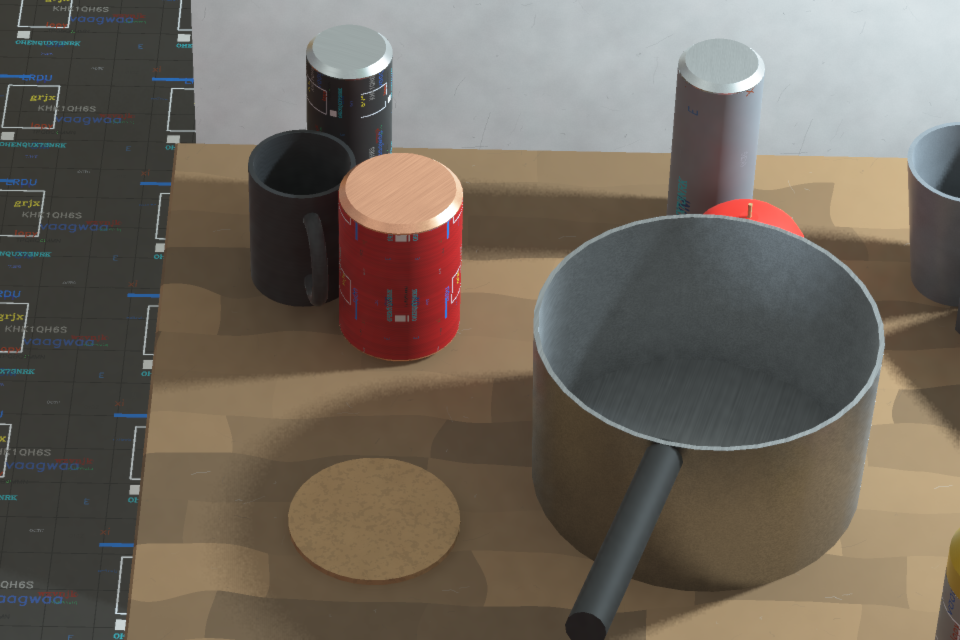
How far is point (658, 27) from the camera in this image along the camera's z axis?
2626 millimetres

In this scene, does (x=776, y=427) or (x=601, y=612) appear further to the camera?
(x=776, y=427)

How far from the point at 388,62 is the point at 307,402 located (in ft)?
0.705

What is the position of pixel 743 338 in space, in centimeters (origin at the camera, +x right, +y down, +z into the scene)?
(15.9, 1.1, 217.3)

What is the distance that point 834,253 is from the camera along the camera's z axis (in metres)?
2.273

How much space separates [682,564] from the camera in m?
2.038

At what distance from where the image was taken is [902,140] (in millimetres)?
2696

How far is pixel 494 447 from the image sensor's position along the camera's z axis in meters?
2.136

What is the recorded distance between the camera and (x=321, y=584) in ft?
6.724

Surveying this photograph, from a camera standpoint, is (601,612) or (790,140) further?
(790,140)

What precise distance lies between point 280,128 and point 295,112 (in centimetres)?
1.9

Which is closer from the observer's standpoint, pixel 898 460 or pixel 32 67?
pixel 898 460

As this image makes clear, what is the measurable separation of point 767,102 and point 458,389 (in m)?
0.585

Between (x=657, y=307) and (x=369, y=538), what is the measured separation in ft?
0.767

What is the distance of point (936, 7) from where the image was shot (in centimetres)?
261.3

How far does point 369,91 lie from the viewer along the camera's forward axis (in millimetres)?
2194

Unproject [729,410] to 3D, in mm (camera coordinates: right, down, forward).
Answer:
(149, 54, 2158)
